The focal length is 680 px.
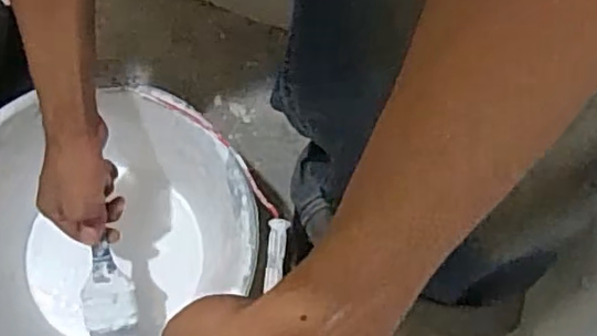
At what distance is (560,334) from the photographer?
1.857ft

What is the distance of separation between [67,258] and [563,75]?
0.622 m

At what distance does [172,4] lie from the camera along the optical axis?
859 millimetres

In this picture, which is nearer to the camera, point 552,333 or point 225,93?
point 552,333

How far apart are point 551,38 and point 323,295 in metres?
0.130

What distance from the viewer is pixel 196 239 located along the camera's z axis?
30.27 inches

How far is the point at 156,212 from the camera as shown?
2.494 feet

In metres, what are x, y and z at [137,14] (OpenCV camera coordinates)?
(-0.209, -0.199, 0.852)

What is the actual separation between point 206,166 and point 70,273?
0.760ft

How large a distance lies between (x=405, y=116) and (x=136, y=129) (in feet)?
1.697

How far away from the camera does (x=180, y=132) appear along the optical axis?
0.637 metres

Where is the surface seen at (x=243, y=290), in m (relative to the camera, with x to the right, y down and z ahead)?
(-0.049, 0.104, 0.587)

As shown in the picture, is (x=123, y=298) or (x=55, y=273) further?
(x=55, y=273)

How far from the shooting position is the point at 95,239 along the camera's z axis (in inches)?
24.43

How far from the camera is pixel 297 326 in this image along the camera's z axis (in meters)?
0.279

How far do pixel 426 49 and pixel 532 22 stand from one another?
42 millimetres

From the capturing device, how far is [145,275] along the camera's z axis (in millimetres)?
741

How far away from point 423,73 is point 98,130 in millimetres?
346

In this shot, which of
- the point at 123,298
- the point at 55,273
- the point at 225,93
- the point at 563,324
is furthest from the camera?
the point at 225,93

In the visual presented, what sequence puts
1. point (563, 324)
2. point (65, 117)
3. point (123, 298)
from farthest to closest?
point (123, 298) > point (563, 324) > point (65, 117)

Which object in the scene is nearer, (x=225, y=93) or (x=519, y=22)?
(x=519, y=22)

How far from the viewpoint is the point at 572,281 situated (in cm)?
57.5

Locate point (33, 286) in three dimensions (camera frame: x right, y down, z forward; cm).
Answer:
(-29.6, 13.4, 73.5)
